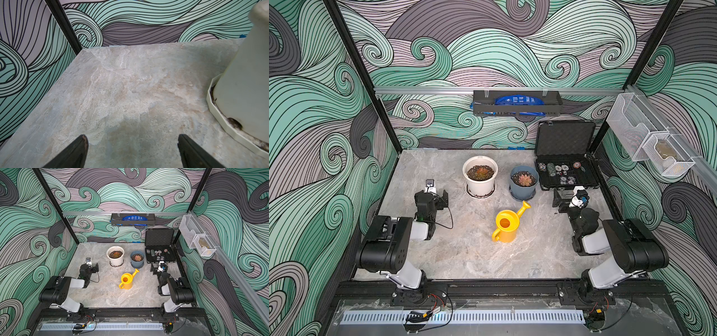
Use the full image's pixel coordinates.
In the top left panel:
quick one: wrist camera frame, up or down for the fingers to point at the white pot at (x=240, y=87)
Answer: Nudge it up.
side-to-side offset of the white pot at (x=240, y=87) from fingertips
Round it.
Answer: Roughly 0.15 metres right for the white pot at (x=240, y=87).
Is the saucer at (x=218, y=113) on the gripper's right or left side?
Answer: Easy: right.
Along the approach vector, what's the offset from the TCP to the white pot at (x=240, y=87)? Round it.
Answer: 0.05 metres ahead.
